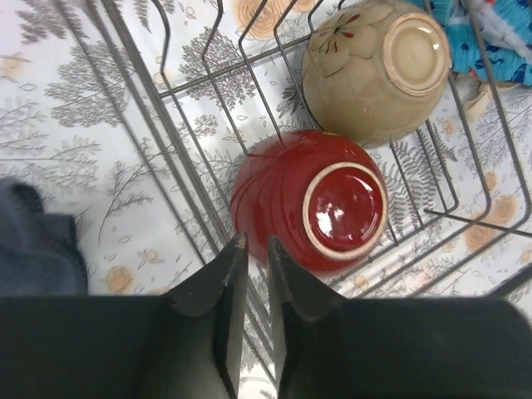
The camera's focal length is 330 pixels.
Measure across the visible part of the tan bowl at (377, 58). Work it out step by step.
True size ~ 9.9 cm
Edges: (307, 48), (442, 93)
Size in the image = sqrt((442 - 307)**2 + (93 - 48)**2) = 142 px
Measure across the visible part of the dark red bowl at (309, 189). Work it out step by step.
True size ~ 10.3 cm
Edges: (234, 186), (386, 214)
Size in the image = sqrt((386 - 234)**2 + (214 - 186)**2) = 155 px
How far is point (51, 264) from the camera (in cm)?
21.9
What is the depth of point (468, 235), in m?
0.343
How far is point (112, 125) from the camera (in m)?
0.237
